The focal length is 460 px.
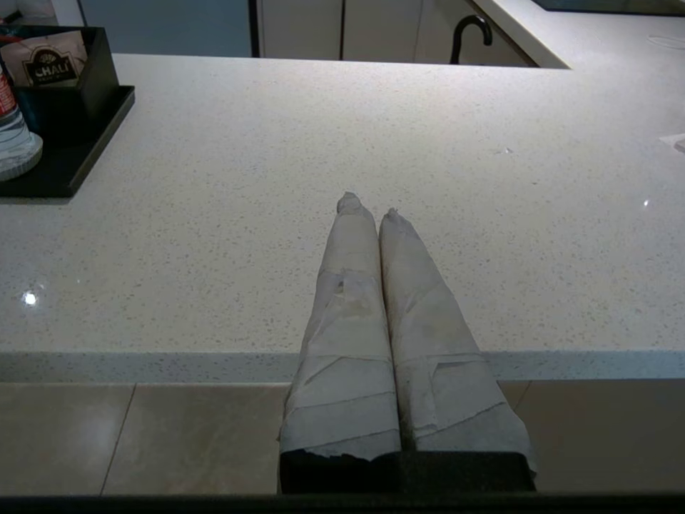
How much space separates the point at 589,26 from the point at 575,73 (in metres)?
0.33

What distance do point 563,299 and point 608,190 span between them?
0.20m

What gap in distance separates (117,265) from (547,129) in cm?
54.9

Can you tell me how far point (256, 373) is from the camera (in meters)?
0.34

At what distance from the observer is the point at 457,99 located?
0.67 metres

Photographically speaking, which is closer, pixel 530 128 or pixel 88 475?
pixel 530 128

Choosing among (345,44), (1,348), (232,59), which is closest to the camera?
(1,348)

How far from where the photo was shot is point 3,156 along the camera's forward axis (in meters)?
0.45

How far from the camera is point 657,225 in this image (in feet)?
1.54

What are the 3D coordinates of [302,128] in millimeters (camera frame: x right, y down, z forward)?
(-50, -163, 583)

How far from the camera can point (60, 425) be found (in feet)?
3.84

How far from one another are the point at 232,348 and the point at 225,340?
0.01 metres

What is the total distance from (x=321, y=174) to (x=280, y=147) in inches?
2.91

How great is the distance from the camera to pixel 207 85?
665mm

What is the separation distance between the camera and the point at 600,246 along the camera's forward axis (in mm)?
438

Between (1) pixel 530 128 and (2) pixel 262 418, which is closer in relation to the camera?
(1) pixel 530 128

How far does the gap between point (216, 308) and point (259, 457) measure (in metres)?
0.93

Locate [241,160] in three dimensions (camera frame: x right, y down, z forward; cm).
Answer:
(-11.4, -10.9, 52.0)

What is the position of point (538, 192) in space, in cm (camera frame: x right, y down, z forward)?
(21.3, -7.0, 49.9)

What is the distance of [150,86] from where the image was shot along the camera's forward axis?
0.66 meters

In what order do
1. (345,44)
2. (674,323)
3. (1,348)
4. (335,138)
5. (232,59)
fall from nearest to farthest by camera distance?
(1,348), (674,323), (335,138), (232,59), (345,44)

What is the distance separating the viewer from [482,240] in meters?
0.43

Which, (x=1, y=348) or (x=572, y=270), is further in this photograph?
(x=572, y=270)
